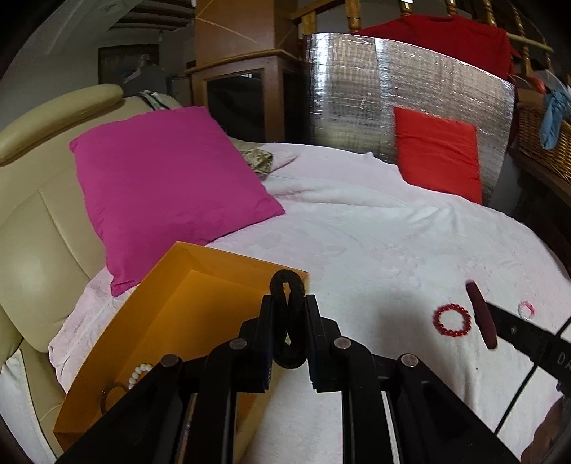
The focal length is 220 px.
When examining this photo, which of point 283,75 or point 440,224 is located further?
point 283,75

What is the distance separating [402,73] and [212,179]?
0.893m

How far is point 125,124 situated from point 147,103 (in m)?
0.401

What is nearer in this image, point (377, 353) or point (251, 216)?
point (377, 353)

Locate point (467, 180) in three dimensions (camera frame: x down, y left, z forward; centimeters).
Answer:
(-21.5, -70.6, 62.7)

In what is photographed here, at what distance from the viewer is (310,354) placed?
75 mm

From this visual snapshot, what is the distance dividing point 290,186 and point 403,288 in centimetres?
38.1

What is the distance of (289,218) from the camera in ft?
1.571

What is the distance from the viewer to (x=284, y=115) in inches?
31.93

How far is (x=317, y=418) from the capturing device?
156 mm

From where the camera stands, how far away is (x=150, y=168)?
0.335m

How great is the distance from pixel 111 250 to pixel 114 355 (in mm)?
173

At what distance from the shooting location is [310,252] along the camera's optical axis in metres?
0.371

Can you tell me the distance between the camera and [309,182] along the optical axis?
1.854 feet

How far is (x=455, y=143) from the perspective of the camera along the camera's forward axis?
25.73 inches

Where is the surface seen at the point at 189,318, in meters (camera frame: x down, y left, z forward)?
(0.113, 0.128, 0.258)

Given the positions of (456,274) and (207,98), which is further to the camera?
(207,98)
